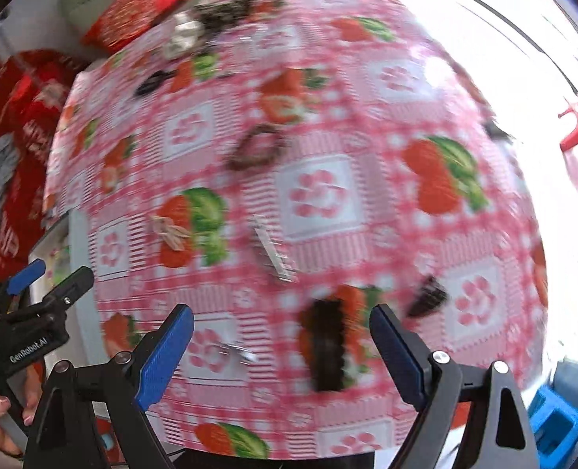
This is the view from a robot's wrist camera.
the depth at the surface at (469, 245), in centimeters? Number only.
17.5
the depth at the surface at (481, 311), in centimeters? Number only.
16.1
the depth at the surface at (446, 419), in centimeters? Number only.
4.0
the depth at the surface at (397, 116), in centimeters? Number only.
20.8
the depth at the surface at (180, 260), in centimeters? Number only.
22.2
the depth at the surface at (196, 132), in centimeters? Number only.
24.8
